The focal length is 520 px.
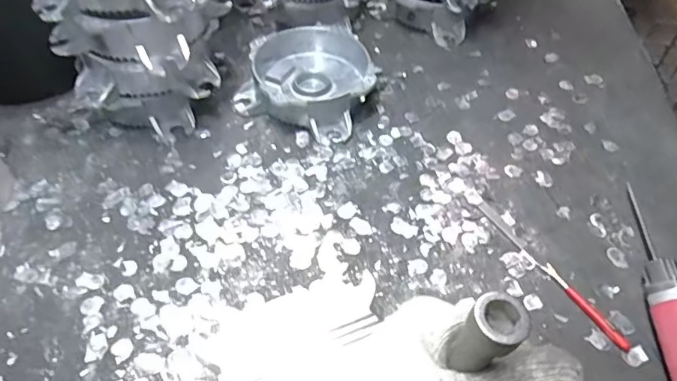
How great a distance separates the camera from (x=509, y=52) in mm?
641

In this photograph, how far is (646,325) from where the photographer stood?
407 mm

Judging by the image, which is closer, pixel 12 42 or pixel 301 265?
pixel 301 265

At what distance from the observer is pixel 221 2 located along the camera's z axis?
20.99 inches

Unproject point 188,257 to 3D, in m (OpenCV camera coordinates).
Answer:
(-0.128, 0.058, 0.444)

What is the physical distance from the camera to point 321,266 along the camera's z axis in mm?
443

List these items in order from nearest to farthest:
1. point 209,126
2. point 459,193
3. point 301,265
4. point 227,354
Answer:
point 227,354 < point 301,265 < point 459,193 < point 209,126

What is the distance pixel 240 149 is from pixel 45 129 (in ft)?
0.682

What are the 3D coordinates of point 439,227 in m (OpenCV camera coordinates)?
(0.091, 0.034, 0.468)

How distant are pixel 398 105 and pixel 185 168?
0.778 feet

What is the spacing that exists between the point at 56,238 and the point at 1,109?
20.3 cm

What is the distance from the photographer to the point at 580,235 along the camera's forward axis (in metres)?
0.468

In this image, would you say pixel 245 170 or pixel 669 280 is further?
pixel 245 170

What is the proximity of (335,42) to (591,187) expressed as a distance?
12.33 inches

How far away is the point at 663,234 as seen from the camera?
0.475 metres

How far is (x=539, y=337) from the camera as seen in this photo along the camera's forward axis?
0.407 metres

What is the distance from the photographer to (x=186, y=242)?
45.3 cm

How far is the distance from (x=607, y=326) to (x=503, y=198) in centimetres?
14.2

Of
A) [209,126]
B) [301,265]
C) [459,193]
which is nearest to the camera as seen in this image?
[301,265]

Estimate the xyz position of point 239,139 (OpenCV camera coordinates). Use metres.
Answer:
(-0.102, -0.053, 0.535)

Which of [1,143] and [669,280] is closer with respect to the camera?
[669,280]

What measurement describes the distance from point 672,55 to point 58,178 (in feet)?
4.253

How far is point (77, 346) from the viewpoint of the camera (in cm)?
39.3
